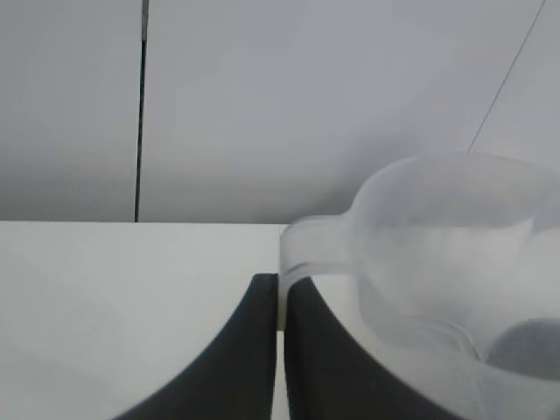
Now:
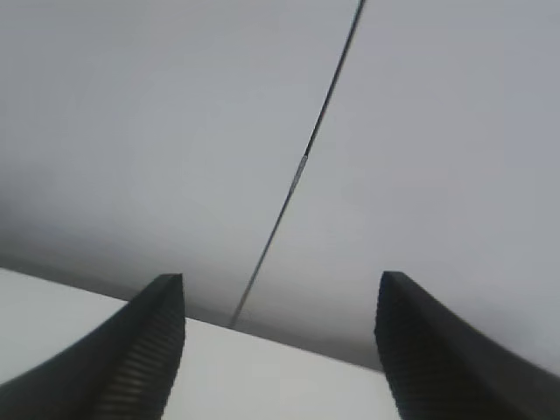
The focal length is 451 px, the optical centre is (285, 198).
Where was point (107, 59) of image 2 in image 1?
out of view
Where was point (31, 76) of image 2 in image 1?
out of view
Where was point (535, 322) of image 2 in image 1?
[407, 159]
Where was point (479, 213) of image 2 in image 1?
[331, 33]
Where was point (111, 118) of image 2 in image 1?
out of view
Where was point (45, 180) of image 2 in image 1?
out of view
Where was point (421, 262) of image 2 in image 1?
[291, 108]
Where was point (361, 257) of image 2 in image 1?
[231, 115]
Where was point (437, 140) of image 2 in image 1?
out of view
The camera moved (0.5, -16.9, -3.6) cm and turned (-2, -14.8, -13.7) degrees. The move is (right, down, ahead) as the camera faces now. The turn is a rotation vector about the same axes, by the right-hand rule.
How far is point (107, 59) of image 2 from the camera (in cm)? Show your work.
Same point in image 1: out of view, so can't triangulate
Depth by eye ~ 37.8 cm
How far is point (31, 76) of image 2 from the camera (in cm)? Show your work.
Same point in image 1: out of view, so can't triangulate
Depth by eye ~ 39.4 cm
